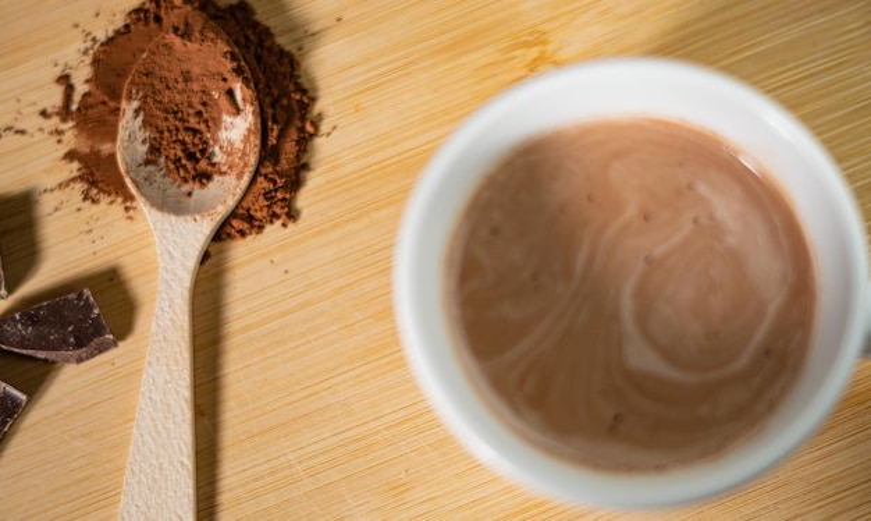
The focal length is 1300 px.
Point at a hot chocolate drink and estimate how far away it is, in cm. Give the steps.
Pixel: (632, 294)
Edge pixels: (454, 236), (807, 350)
Apparent span = √((807 − 454)² + (350 − 236)²) = 371 px
Physical span ≈ 7.0 cm
Depth = focal length × physical span ÷ apparent span = 1300 × 7.0 ÷ 371 = 24.5 cm
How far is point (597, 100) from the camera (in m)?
0.247
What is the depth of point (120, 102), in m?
0.281
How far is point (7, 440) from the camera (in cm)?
27.2
